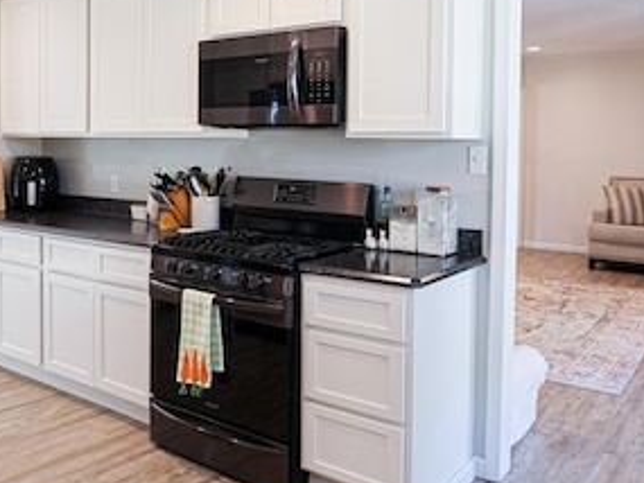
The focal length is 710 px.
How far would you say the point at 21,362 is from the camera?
155 inches

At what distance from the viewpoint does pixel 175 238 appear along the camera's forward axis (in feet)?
10.2

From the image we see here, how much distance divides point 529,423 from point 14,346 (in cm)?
269

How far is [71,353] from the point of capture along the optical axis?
358 cm

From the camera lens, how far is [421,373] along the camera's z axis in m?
2.57

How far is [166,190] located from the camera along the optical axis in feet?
12.2

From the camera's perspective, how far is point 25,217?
3987 millimetres

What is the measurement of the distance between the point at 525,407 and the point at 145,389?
1.74m

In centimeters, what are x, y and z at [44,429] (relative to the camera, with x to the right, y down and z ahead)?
(-130, 87, 329)

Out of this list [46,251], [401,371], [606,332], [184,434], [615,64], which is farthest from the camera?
[615,64]

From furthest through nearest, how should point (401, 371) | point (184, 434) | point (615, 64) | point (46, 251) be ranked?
point (615, 64)
point (46, 251)
point (184, 434)
point (401, 371)

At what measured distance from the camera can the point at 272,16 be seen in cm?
299

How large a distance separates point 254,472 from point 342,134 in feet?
4.88

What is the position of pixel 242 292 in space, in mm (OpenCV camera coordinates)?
(-313, 188, 2750)

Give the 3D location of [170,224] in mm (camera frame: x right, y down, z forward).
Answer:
(-789, -92, 3607)

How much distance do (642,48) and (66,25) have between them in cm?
655

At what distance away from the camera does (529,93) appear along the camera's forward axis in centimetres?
898

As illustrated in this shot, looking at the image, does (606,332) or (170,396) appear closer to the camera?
(170,396)

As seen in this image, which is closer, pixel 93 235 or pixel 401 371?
pixel 401 371

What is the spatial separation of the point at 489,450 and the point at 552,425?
77cm

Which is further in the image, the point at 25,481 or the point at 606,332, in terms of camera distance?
the point at 606,332

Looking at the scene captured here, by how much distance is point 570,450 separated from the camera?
3.42 meters

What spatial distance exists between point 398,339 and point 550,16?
4.43m
